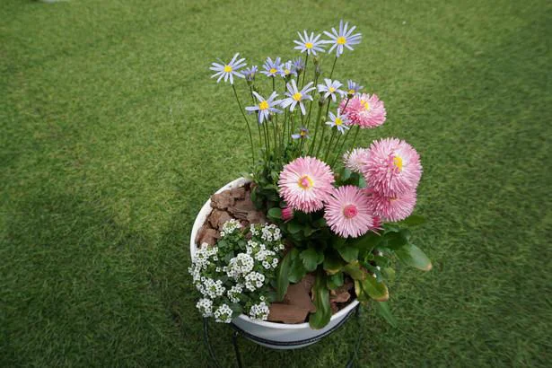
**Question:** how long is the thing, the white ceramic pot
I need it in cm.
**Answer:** 18.7

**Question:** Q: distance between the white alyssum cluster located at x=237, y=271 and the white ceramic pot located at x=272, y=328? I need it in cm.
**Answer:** 7.2

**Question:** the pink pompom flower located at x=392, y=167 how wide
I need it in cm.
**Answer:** 5.3

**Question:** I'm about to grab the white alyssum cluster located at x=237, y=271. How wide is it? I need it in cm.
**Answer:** 11.6

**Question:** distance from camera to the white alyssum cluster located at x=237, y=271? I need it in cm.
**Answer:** 51.5

